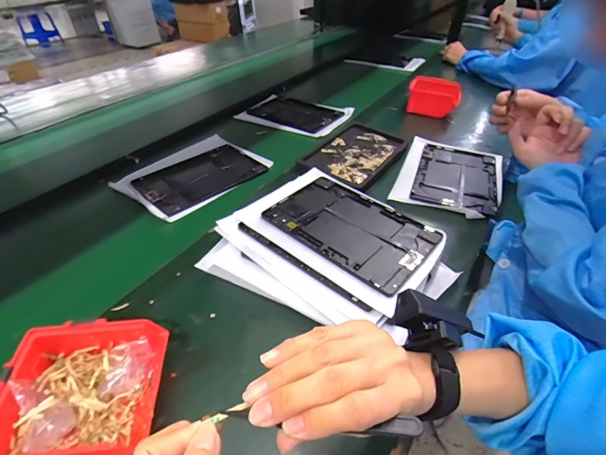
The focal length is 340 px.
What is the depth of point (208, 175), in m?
0.701
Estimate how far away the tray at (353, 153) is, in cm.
74.3
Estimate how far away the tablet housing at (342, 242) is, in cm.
52.8
